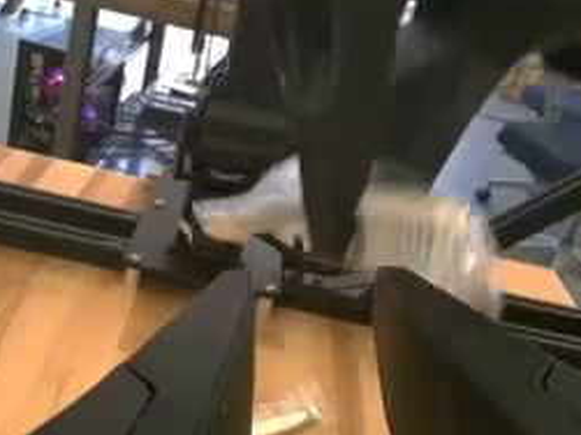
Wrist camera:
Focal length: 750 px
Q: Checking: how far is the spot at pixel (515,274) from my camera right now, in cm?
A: 75.9 centimetres
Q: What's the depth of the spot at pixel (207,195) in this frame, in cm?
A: 59.2 centimetres
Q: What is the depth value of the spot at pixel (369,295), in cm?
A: 61.7 centimetres
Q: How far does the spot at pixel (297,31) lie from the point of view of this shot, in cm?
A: 19.0 centimetres
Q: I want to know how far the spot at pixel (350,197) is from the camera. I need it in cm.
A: 17.3 centimetres
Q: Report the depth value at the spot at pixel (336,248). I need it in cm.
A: 17.6 centimetres
